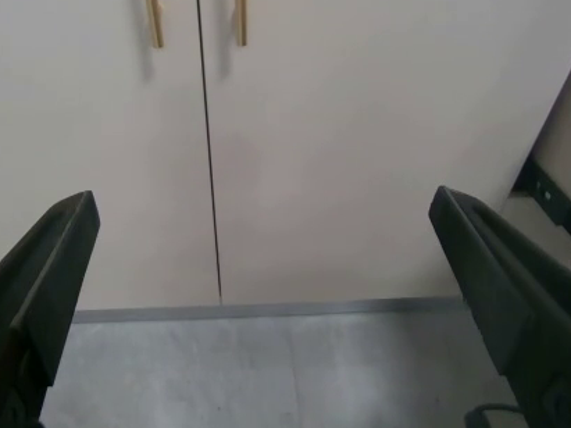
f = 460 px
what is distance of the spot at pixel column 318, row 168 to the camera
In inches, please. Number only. 23.1
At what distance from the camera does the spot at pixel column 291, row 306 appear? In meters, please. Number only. 0.895
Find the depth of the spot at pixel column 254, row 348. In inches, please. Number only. 33.4
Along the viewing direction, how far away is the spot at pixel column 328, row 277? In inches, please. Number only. 29.3
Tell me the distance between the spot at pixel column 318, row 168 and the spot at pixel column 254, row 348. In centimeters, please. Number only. 41.7
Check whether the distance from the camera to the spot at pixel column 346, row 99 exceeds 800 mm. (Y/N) N.
